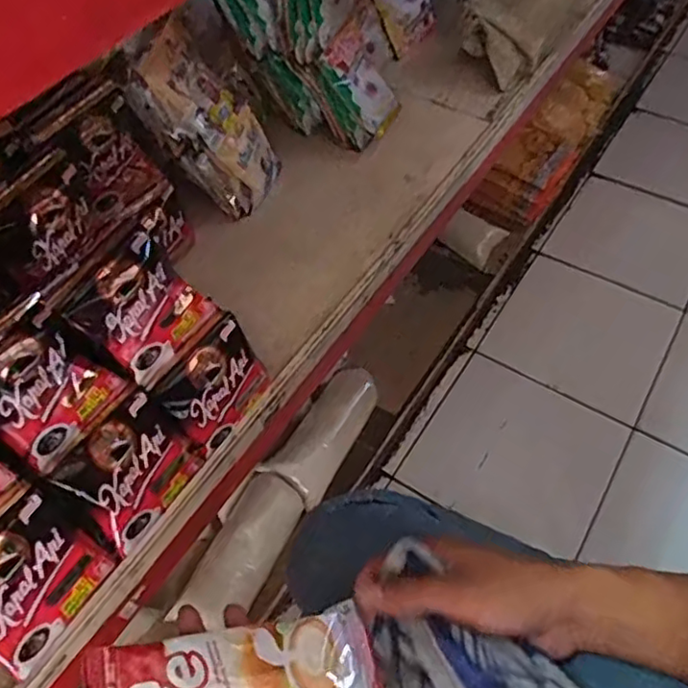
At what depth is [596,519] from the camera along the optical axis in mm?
1004

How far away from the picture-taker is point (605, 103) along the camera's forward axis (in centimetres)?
135.1

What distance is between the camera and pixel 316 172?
71.5 cm

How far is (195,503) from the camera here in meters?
0.495

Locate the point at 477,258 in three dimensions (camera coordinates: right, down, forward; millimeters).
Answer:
(252, -163, 1188)

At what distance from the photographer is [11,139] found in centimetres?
50.1

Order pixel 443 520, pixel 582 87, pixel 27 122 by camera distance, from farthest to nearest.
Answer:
pixel 582 87
pixel 443 520
pixel 27 122

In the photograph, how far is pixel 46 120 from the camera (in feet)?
1.655

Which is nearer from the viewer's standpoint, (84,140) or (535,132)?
(84,140)

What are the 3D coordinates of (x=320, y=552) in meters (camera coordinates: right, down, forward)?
(-0.020, 0.177, 0.532)

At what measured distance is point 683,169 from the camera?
1.534m

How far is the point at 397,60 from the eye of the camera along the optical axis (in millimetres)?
823

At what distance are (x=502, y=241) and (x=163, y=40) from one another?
2.580 ft

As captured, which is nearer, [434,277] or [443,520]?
[443,520]

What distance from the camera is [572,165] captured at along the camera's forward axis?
1.219 metres

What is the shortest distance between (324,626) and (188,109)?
0.460 metres

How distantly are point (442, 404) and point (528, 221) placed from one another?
0.414 meters

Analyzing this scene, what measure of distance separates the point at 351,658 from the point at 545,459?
76.4cm

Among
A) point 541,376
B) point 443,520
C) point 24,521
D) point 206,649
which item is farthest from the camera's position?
point 541,376

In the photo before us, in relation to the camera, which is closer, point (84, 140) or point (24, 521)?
point (24, 521)

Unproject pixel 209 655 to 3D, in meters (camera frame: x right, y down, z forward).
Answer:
(-0.075, 0.174, 0.350)

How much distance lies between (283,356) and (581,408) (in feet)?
2.310

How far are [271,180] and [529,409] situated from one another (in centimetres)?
63.7
